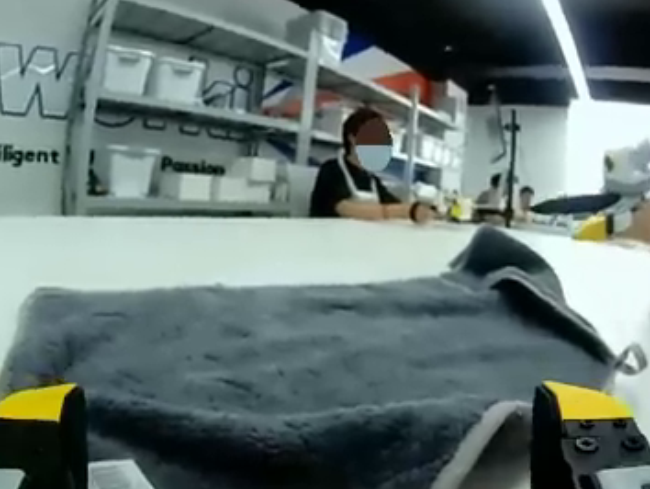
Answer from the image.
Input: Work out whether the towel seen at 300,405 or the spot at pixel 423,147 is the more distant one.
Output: The spot at pixel 423,147
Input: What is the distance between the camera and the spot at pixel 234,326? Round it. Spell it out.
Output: Eleven inches
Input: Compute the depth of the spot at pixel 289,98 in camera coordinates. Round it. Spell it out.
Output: One hundred twenty-nine inches
